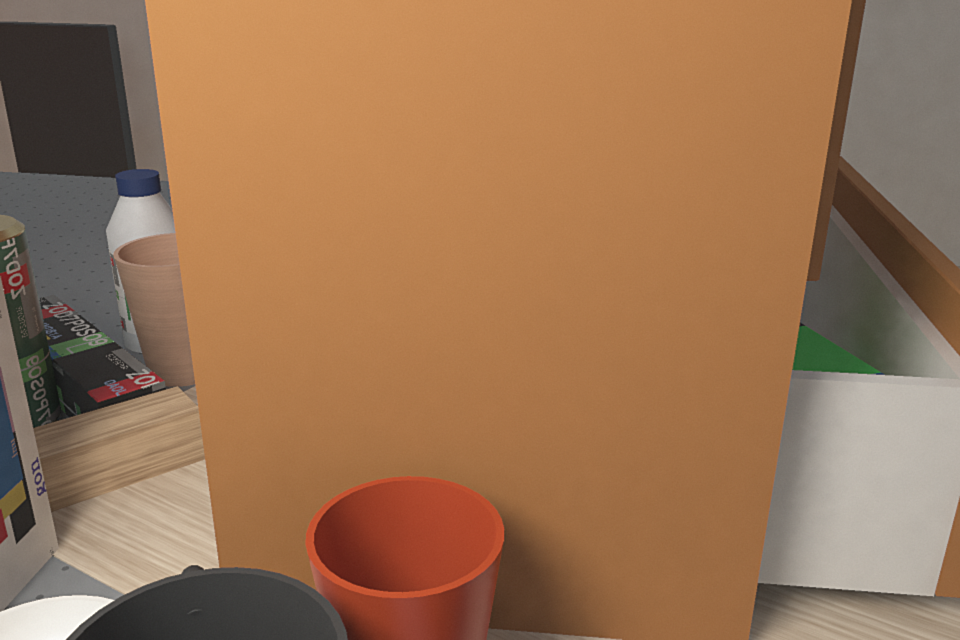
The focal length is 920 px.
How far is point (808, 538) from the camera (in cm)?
42.1
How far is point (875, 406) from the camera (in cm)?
39.1
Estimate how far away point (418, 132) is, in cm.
33.8
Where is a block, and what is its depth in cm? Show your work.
Position in the image: (118, 446)
Edge pixels: (109, 406), (131, 484)
Span in pixels = √((131 − 109)² + (484 − 406)²) = 81 px
Physical span ≈ 4.8 cm
Depth = focal length × physical span ÷ span in pixels = 920 × 4.8 ÷ 81 = 54.5 cm
